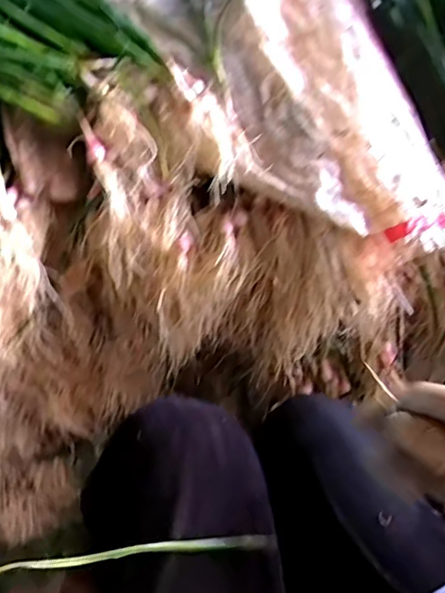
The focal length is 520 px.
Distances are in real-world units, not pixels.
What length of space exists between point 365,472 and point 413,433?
120mm

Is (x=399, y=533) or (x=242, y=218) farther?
(x=242, y=218)

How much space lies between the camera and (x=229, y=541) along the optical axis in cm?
33.5

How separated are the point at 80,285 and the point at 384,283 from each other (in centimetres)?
29.1

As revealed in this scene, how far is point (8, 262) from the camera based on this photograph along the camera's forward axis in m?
0.445

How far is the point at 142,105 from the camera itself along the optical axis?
1.605 ft

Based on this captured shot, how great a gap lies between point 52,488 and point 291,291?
50.3cm

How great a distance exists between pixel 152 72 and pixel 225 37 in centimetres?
9.9

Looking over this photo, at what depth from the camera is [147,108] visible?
488 millimetres

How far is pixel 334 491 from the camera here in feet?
1.352

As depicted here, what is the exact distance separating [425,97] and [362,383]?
31.8 centimetres

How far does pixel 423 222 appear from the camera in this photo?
1.510 ft

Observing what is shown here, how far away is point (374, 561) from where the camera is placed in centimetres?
38.8

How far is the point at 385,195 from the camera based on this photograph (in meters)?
0.476

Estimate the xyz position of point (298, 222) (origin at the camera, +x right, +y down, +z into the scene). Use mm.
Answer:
(70, -69, 482)

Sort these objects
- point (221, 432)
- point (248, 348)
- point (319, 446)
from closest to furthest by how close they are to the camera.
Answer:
point (221, 432) < point (319, 446) < point (248, 348)

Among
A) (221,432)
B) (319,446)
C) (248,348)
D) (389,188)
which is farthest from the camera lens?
(248,348)

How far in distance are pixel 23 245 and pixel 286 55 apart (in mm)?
324

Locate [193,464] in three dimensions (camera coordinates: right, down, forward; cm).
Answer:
(-2.0, 11.4, 35.3)

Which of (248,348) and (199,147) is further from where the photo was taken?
(248,348)

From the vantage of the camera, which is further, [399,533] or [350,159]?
[350,159]

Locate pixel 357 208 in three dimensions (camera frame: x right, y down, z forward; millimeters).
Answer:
(120, -78, 466)

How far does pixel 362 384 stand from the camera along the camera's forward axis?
0.572 meters
